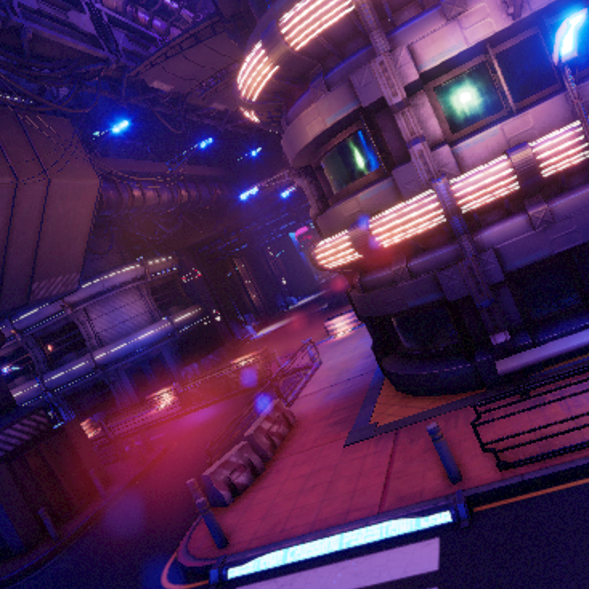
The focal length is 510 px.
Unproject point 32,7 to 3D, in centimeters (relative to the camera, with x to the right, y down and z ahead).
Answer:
(-789, -871, 1616)

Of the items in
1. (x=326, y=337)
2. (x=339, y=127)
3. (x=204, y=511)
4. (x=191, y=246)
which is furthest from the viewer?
(x=191, y=246)

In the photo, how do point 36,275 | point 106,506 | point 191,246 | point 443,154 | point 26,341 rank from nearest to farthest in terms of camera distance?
point 443,154
point 106,506
point 36,275
point 26,341
point 191,246

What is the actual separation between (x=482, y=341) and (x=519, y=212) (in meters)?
3.07

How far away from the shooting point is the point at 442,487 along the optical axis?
341 inches

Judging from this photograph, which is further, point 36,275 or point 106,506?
point 36,275

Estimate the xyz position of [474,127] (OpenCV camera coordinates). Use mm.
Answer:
(4029, -3708, 11271)

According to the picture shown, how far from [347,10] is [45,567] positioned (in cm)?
1600

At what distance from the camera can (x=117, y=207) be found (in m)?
26.2

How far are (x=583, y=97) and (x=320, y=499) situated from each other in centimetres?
970

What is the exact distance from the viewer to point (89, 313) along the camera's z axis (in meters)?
36.4

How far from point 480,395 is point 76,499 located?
13916 millimetres

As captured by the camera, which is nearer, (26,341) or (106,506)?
(106,506)

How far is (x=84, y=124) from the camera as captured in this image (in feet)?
147

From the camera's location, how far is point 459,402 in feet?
38.2

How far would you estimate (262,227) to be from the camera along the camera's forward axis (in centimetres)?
4399

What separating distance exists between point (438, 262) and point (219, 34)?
10.9m

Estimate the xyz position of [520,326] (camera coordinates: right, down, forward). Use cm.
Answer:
(530, 75, 1168)

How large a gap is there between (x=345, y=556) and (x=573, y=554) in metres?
3.60

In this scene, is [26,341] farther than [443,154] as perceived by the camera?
Yes

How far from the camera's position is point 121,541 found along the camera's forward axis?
13.7 metres

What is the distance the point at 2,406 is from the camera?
18118 millimetres

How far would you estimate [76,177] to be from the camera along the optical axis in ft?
66.7
